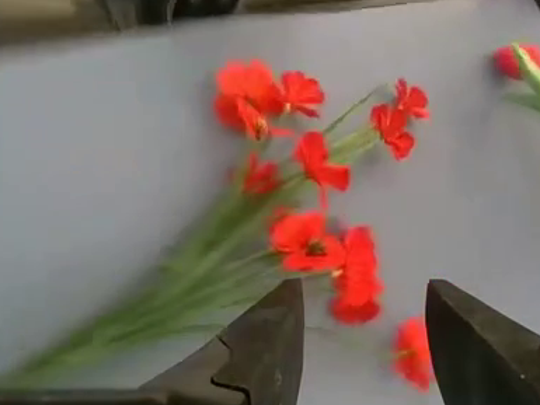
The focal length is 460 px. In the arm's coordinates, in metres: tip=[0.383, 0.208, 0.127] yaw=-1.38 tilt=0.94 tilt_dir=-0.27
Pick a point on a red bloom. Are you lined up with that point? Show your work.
Red bloom: at (411, 341)
Spot straight below the gripper: (208, 362)
Offset right in the image ≈ 0.105 m
Offset up in the image ≈ 0.018 m
Image right, in the arm's axes = (cos(yaw), sin(yaw)) = (cos(-1.38), sin(-1.38)) = (0.190, -0.982)
Image up, in the arm's axes = (-sin(yaw), cos(yaw)) = (0.982, 0.190)
Move = offset right × image right + offset up × image up = 0.105 × (0.190, -0.982) + 0.018 × (0.982, 0.190) = (0.038, -0.100) m
New position = tip + move = (0.383, 0.208) + (0.038, -0.100) = (0.421, 0.108) m
Length of the move = √(0.038² + (-0.100)²) = 0.107 m
Lined up (within 0.02 m)? 0.107 ≥ 0.02, so no
